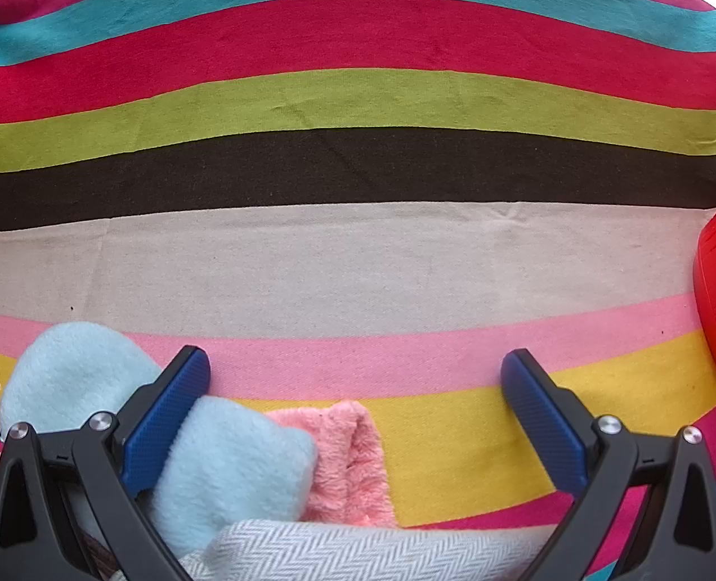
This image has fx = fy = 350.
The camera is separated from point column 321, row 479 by 10.1 cm.
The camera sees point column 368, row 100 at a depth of 16.0 cm.
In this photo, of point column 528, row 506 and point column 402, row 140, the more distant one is point column 402, row 140.
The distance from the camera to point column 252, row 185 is 14.5 cm.
